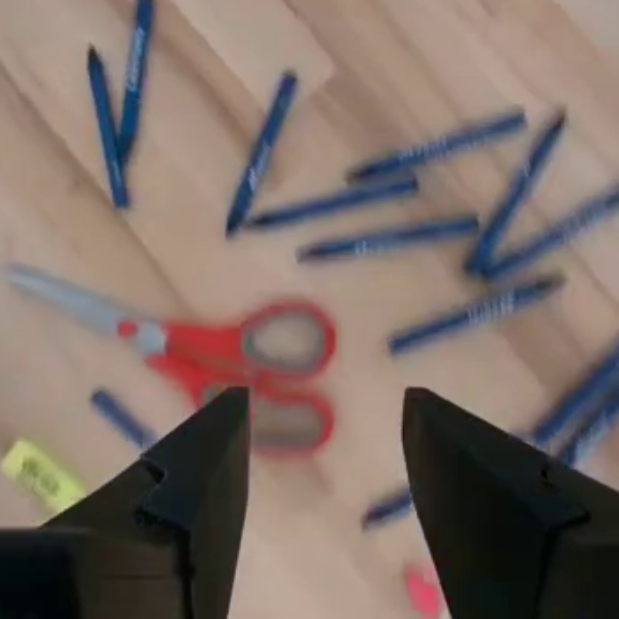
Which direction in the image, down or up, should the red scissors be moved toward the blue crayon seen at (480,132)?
Up
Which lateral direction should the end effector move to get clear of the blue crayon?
Left
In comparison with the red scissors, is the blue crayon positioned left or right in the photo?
Right
